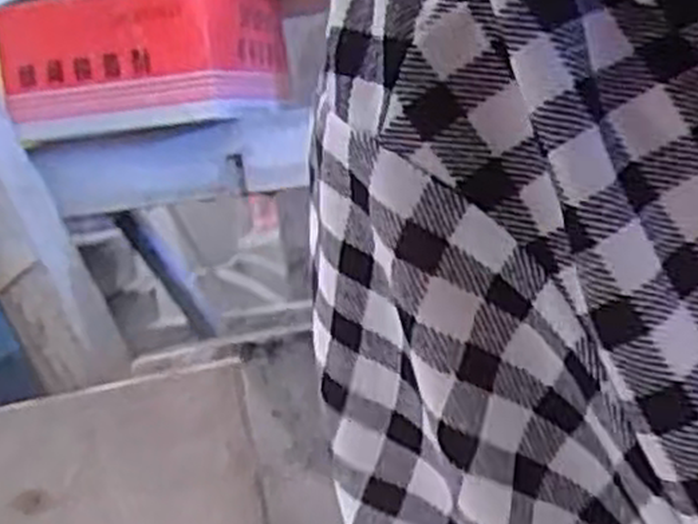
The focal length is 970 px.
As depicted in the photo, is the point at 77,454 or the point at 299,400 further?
the point at 299,400

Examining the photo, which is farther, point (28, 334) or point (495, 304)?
point (28, 334)

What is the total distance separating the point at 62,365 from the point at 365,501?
655 mm

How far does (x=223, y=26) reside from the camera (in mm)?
827

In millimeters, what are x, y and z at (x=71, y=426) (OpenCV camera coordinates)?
(-171, 102, 605)

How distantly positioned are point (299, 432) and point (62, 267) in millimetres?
244

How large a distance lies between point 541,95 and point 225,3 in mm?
713

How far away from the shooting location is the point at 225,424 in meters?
0.63

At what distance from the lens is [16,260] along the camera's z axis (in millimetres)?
789

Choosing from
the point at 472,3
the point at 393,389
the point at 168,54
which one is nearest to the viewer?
the point at 472,3

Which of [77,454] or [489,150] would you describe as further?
[77,454]

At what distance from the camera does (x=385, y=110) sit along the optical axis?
0.18 m

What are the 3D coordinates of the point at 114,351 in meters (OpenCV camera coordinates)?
(-0.209, 0.080, 0.872)

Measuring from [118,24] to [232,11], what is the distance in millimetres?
101

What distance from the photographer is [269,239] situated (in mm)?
2751

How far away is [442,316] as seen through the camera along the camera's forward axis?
18.2cm

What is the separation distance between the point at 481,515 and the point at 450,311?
40mm

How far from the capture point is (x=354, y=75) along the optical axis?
188 millimetres

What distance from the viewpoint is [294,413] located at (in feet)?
2.62

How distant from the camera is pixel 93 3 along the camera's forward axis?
2.602 feet

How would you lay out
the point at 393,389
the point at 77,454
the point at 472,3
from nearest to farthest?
the point at 472,3
the point at 393,389
the point at 77,454

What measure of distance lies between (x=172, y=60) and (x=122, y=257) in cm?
92.6

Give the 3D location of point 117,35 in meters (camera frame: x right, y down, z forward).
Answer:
(-0.188, -0.183, 0.798)
